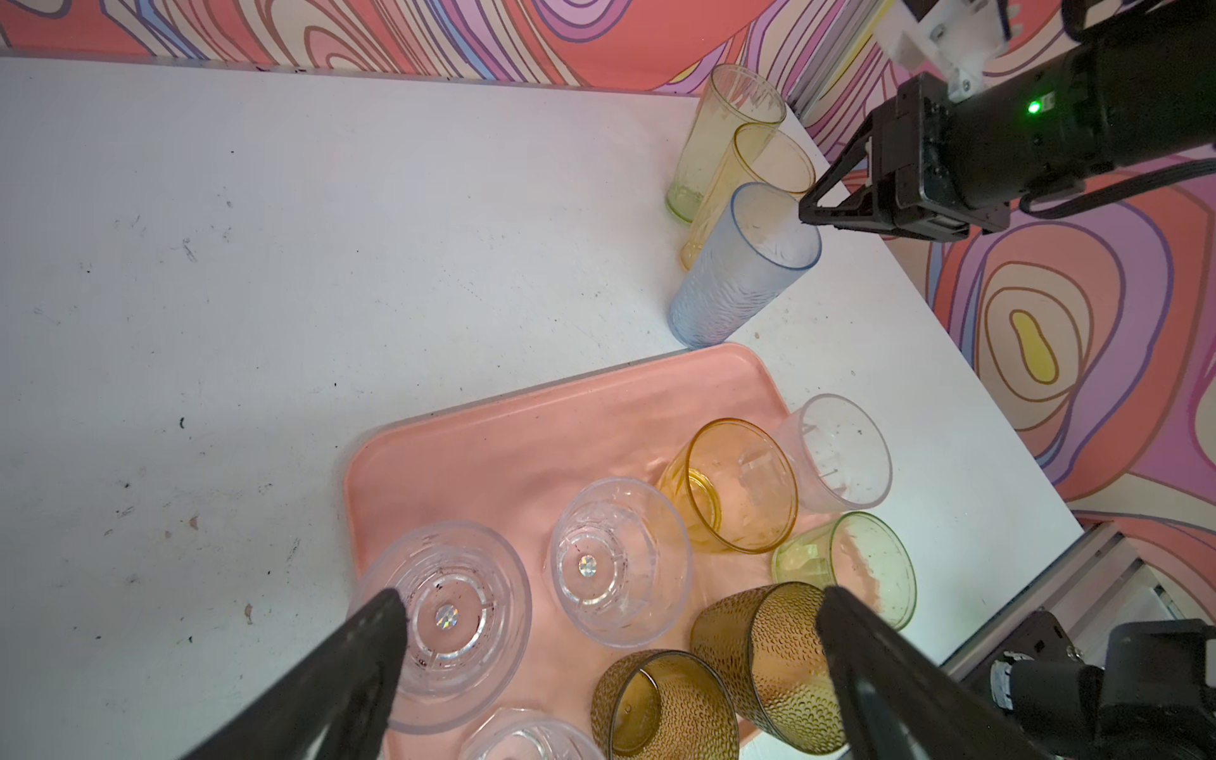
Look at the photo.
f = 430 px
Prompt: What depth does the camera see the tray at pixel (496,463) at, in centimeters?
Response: 32.6 centimeters

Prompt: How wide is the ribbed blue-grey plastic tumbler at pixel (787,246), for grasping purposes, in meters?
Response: 0.071 meters

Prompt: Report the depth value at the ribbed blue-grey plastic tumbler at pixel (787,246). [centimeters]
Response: 37.8 centimeters

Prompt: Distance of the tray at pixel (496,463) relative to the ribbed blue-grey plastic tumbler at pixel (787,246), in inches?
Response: 11.9 inches

